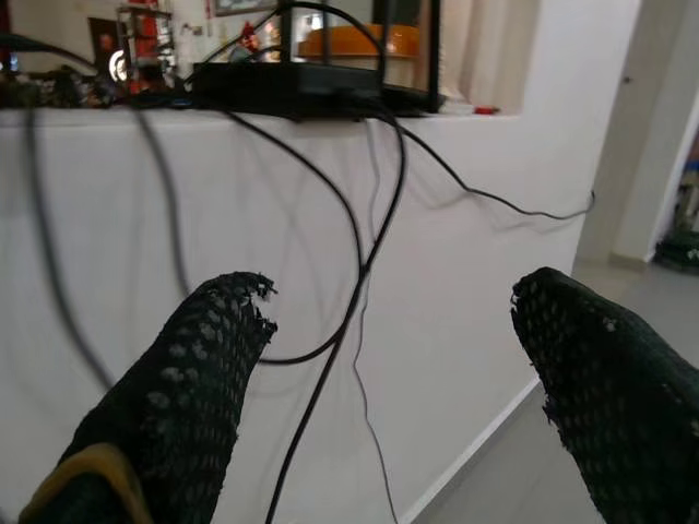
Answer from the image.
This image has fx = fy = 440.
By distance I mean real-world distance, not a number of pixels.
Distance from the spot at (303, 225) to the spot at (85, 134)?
about 19.6 cm
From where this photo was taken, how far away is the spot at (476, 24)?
about 66.5 cm
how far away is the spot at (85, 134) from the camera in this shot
about 25.7 cm
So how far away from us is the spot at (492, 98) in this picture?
about 70.7 cm
